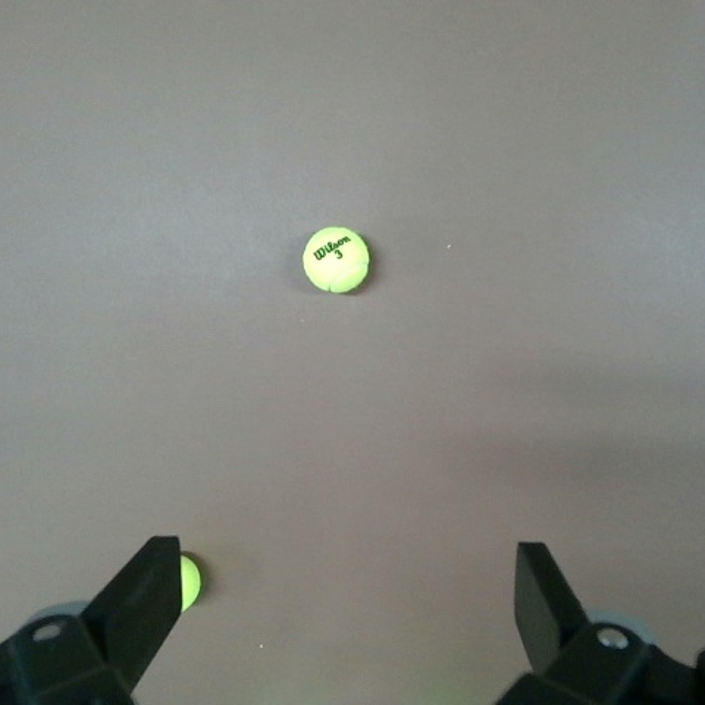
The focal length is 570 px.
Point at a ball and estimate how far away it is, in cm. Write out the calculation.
Location: (337, 257)
Edge pixels: (307, 245), (366, 274)
Size in pixels = √((366 − 307)² + (274 − 245)²) = 66 px
Physical size ≈ 6.8 cm
Distance = focal length × physical size ÷ size in pixels = 570 × 6.8 ÷ 66 = 58.7 cm
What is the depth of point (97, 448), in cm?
67.2
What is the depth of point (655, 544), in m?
0.661
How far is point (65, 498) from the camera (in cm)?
68.1
